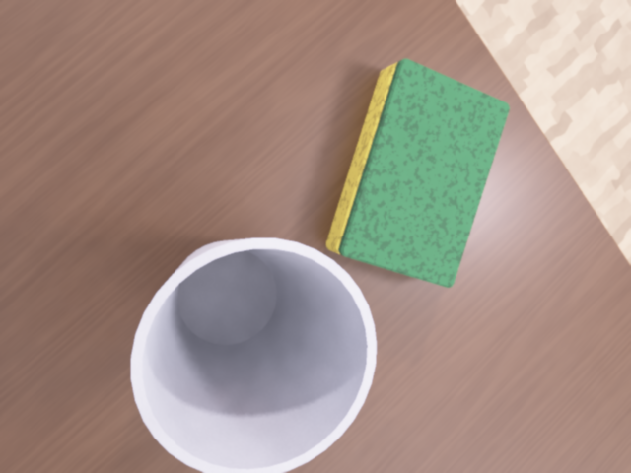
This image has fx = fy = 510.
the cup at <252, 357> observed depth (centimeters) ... 22.8
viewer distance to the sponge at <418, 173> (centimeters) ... 23.7
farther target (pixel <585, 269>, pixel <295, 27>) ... pixel <585, 269>
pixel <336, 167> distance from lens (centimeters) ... 25.3
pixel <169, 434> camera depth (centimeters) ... 15.1
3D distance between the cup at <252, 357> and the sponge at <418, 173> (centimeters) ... 11.2
